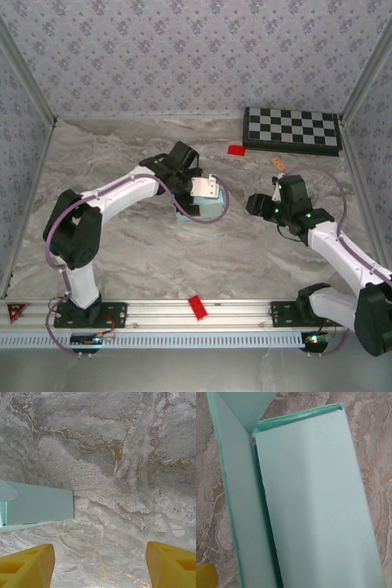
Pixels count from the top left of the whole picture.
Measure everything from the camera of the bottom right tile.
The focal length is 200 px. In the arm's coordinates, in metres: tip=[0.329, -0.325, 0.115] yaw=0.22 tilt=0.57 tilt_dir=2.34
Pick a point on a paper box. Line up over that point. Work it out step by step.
Paper box: pixel (310, 514)
Where the gripper would land: (305, 575)
Offset right in the image ≈ 0.005 m
Offset up in the image ≈ 0.029 m
Image right, in the arm's axes = (cos(yaw), sin(yaw)) = (cos(0.22), sin(0.22)) = (0.976, 0.218)
Image up, in the arm's axes = (-sin(yaw), cos(yaw)) = (-0.218, 0.976)
Move = offset right × image right + offset up × image up = 0.005 × (0.976, 0.218) + 0.029 × (-0.218, 0.976) = (-0.001, 0.029) m
New position = tip + move = (0.329, -0.325) + (-0.001, 0.029) = (0.328, -0.296) m
Length of the move = √((-0.001)² + 0.029²) = 0.029 m
Lined up to begin with (within 0.02 m)? 0.029 ≥ 0.02, so no
